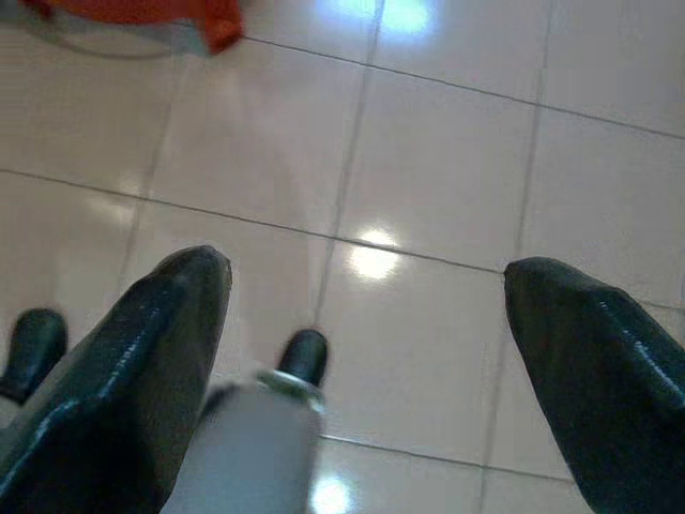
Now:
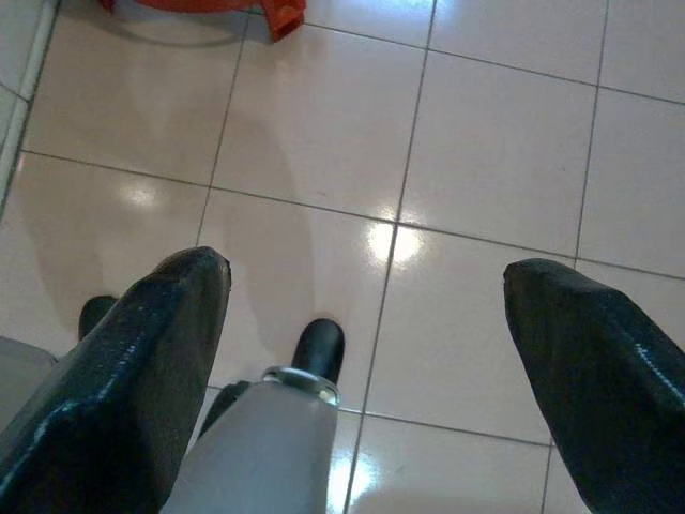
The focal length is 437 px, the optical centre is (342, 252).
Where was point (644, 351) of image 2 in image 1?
on the gripper
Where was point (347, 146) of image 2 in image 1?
[286, 160]
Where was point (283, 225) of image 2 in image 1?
[219, 238]
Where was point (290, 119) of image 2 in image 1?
[229, 133]
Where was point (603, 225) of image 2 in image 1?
[541, 241]
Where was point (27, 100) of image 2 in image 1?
out of view
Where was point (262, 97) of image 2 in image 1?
[202, 111]
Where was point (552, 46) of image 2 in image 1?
[493, 64]
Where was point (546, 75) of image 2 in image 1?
[487, 93]
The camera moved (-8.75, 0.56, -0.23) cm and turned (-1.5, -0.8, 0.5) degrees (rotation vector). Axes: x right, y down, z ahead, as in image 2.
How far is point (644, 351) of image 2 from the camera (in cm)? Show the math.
In image 1: it moves with the camera, so can't triangulate
Depth by eye ≈ 6.2 cm
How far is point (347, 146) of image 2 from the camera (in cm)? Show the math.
In image 1: (286, 160)
Lens distortion: small
Corrected for the turn = (286, 160) rotated by (1.5, 0.8, -0.5) degrees = (291, 149)
Parallax in x = 291 - 347 = -56 px
Pixels from centre = 291 - 342 = -51 px
Depth = (focal length · move right - pixels from centre · move ahead) / parallax = (437 · (-8.75) - (-51) · (-0.23)) / (-56) = (-3823.75 - 11.73) / (-56) = -3835.48 / (-56) = 68.5 cm
